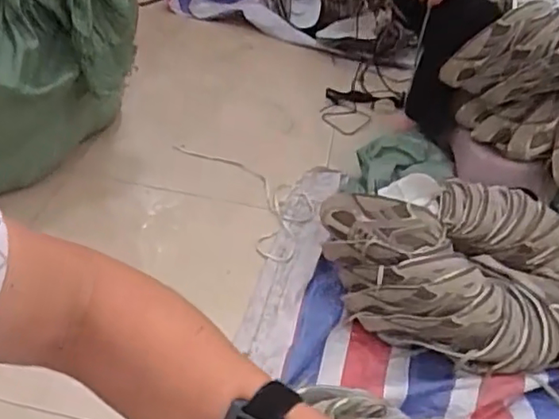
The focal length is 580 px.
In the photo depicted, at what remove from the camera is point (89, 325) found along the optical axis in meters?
0.34

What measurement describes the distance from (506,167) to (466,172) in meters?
0.09

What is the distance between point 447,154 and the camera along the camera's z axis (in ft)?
4.58

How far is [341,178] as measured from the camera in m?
1.45

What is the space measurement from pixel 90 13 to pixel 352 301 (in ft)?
2.48

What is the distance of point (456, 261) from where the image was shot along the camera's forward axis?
1039mm

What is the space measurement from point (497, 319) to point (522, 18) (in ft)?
1.92

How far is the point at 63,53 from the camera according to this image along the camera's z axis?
45.52 inches

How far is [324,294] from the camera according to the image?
3.904 feet

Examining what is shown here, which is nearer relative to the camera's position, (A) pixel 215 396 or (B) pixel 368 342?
(A) pixel 215 396

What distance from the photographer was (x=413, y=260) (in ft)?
3.36

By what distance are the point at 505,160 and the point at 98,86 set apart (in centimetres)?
89.6

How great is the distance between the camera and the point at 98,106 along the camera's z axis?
1288 millimetres

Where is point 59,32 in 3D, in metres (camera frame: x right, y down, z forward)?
(-0.445, -0.358, 1.158)

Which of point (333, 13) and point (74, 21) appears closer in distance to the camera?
point (74, 21)

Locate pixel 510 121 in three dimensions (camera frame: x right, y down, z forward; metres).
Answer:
(0.501, -0.190, 1.298)

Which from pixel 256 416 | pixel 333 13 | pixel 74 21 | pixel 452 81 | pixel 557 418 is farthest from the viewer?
pixel 333 13

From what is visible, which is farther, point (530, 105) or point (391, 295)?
point (530, 105)

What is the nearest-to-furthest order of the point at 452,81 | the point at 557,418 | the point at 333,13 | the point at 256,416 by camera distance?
the point at 256,416, the point at 557,418, the point at 452,81, the point at 333,13

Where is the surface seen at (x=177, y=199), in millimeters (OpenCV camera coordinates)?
(-252, -24, 1430)

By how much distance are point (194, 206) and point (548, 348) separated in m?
0.81

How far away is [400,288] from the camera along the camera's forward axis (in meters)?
1.03

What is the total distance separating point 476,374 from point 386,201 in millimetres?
339
